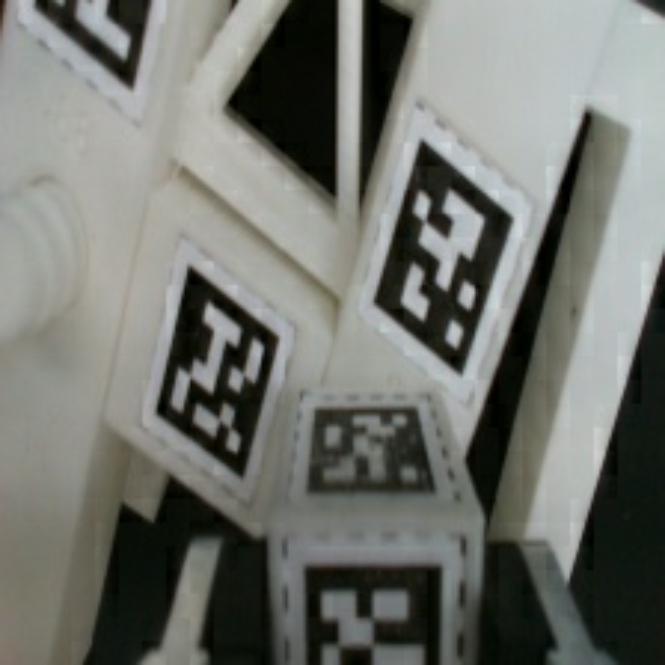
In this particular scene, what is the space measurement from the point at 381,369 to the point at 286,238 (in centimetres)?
3.6

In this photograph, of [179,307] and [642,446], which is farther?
[642,446]

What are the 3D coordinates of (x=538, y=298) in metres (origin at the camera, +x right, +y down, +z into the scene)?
(0.079, -0.006, 0.185)

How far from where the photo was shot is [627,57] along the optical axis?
143mm

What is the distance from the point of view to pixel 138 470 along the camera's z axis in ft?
0.597

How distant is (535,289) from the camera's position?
18.5 centimetres

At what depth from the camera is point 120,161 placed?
13.7cm

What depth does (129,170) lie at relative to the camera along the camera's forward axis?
13.7 centimetres

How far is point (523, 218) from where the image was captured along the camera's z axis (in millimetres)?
136

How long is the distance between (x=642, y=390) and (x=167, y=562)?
0.688 feet

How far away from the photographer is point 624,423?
0.192 meters

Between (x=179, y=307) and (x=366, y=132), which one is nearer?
(x=179, y=307)

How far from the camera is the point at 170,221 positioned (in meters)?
0.140

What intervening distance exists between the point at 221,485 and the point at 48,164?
7.4cm

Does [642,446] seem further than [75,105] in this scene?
Yes

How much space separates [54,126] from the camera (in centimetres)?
13.6

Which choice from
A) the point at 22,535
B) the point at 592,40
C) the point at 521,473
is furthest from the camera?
the point at 521,473

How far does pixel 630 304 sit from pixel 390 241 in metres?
0.083

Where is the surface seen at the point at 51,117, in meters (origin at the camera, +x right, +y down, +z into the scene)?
(-0.082, -0.034, 0.135)

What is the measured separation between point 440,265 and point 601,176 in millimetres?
64

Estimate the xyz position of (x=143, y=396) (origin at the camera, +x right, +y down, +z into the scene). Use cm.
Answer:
(-6.1, 1.2, 14.8)

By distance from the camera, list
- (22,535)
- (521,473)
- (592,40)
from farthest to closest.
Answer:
(521,473) → (22,535) → (592,40)
